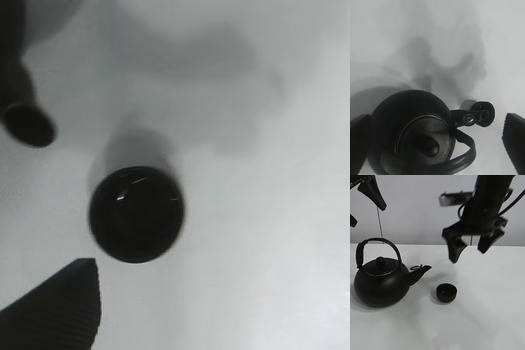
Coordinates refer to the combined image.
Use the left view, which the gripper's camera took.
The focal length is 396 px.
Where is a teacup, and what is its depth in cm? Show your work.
Position in the image: (135, 212)
Endpoints: (88, 214), (184, 214)
Size in pixels = 184 - 88 = 96 px
True size ≈ 6.0 cm
Distance from the camera = focal length * true size / size in pixels = 396 * 6.0 / 96 = 24.8 cm
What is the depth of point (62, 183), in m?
0.26
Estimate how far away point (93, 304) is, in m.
0.09
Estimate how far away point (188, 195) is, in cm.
26.0
